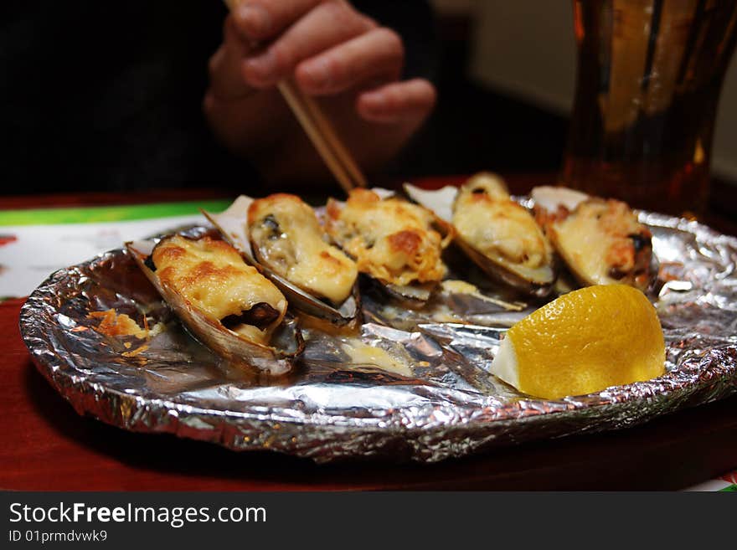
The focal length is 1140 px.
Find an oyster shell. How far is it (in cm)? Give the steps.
Pixel: (221, 301)
Endpoints: (141, 241), (295, 360)
Apparent span = sqrt((295 - 141)^2 + (360 - 241)^2) = 195 px
Real span: about 7.5 cm
Depth = focal length * real span / apparent span = 1140 * 7.5 / 195 = 43.8 cm
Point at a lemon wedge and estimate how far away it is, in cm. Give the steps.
Pixel: (583, 343)
Endpoints: (491, 367), (660, 326)
Apparent span = sqrt((660 - 491)^2 + (367 - 326)^2) = 174 px
Real span: about 6.5 cm
Depth = focal length * real span / apparent span = 1140 * 6.5 / 174 = 42.6 cm
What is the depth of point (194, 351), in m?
0.444
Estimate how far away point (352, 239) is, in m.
0.530
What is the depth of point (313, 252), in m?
0.500
